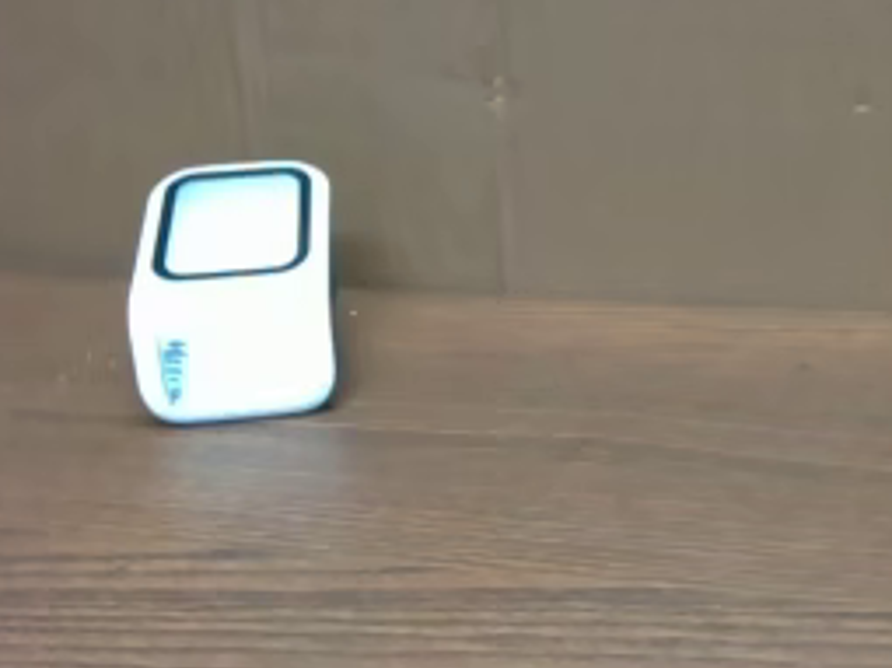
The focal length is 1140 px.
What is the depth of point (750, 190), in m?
0.61
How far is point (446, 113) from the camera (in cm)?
62.4
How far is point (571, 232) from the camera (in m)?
0.64
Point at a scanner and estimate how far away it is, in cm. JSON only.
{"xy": [236, 288], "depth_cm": 51.7}
